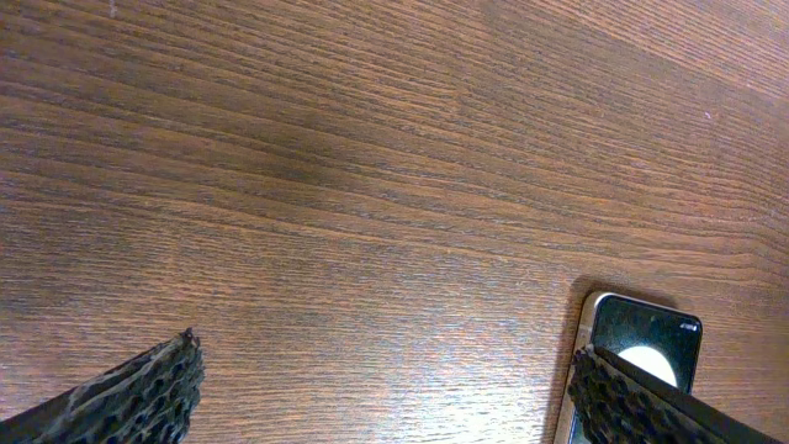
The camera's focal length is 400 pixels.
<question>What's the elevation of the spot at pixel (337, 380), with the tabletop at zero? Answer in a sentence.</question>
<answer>It's 0.0cm up.</answer>
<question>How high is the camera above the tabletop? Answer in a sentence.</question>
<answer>The camera is at 13.5cm.</answer>
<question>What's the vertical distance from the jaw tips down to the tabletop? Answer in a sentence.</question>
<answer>The drop is 4.6cm.</answer>
